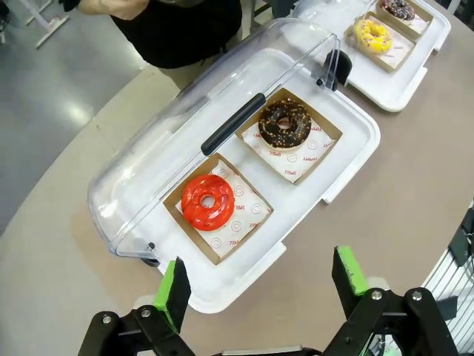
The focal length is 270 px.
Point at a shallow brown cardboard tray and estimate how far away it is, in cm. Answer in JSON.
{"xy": [201, 244], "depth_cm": 43.8}
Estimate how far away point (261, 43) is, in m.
0.37
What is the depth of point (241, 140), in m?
0.47
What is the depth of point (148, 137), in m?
0.37
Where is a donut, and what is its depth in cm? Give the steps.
Location: (204, 218)
Opposite edges: (188, 183), (226, 221)
Size in the image = sqrt((226 - 188)^2 + (221 - 183)^2) = 54 px
Actual size: about 9.1 cm
Depth = focal length * actual size / size in the image = 270 * 9.1 / 54 = 45.5 cm
